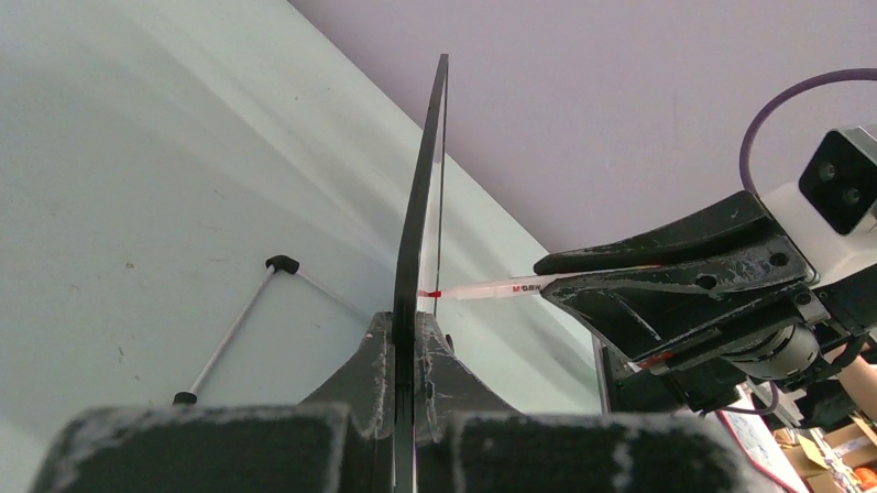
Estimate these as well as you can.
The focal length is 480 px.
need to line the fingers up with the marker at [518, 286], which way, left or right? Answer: right
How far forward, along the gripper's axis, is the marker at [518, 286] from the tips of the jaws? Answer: 0.071 metres
